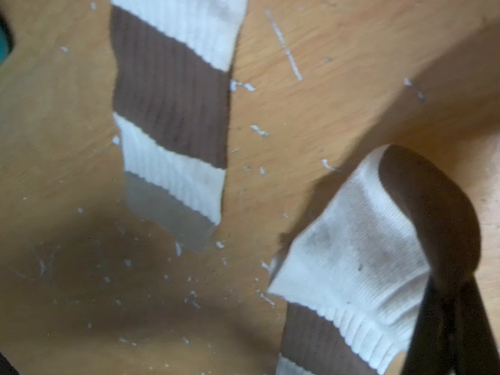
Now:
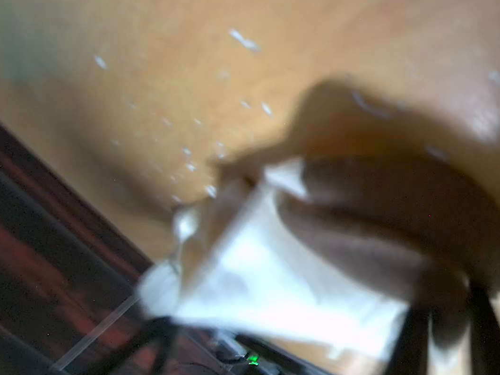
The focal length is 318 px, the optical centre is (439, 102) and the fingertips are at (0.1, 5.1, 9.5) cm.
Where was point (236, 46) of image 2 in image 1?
[252, 135]
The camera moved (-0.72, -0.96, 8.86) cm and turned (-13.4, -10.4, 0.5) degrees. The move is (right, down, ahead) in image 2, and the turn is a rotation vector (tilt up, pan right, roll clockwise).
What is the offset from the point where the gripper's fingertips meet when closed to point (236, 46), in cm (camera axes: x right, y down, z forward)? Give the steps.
In image 1: (252, 135)
Lens distortion: small
Corrected for the turn = (252, 135) rotated by (13.4, 10.4, -0.5) degrees = (323, 62)
Parallax in x = 323 - 236 = 87 px
Pixels from centre = 323 - 439 = -116 px
Depth = (focal length * move right - pixels from centre * move ahead) / parallax = (318 * (-0.72) - (-116) * 8.86) / 87 = (-228.96 - (-1027.76)) / 87 = 798.8 / 87 = 9.2 cm
Right of the camera = (x - centre x) * depth / focal length = (236 - 439) * 9.2 / 318 = -5.9 cm
Down from the camera = (y - centre y) * depth / focal length = (46 - 102) * 9.2 / 318 = -1.6 cm
From the fingertips = (right, down, depth) - fingertips = (-5.9, -1.6, 9.2) - (0.1, 5.1, 9.5) = (-6.0, -6.7, -0.3) cm
Between the fingers? no
